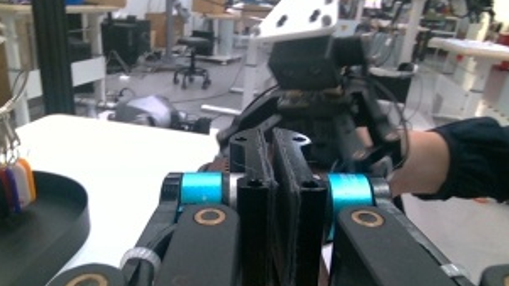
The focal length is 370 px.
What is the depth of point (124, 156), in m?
0.51
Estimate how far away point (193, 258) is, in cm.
6.2
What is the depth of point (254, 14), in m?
2.42
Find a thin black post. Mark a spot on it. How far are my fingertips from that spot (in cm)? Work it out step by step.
Where the fingertips would meet: pixel (268, 163), depth ≈ 11.2 cm
Thin black post: pixel (56, 49), depth ≈ 126.8 cm
Ahead = object depth − fingertip depth = 126.8 − 11.2 = 115.6 cm
Right of the fingertips ≈ -63.1 cm
Down from the fingertips ≈ -37.5 cm
Distance = √(ahead² + right² + down²) = √(115.6² + (-63.1)² + (-37.5)²) = 136.9 cm
